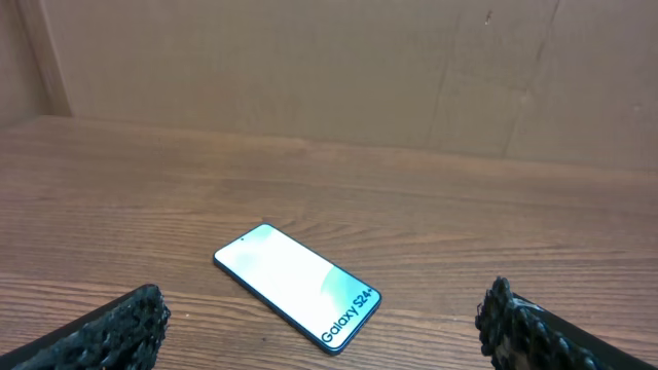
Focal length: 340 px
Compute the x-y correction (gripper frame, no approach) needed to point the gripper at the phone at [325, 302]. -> The sideways and vertical offset from the gripper's axis to the phone at [325, 302] is 4 mm to the left and 147 mm down.
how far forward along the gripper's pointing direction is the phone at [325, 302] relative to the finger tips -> Moving straight along its axis, the tool tip reaches the level of the phone after 145 mm.
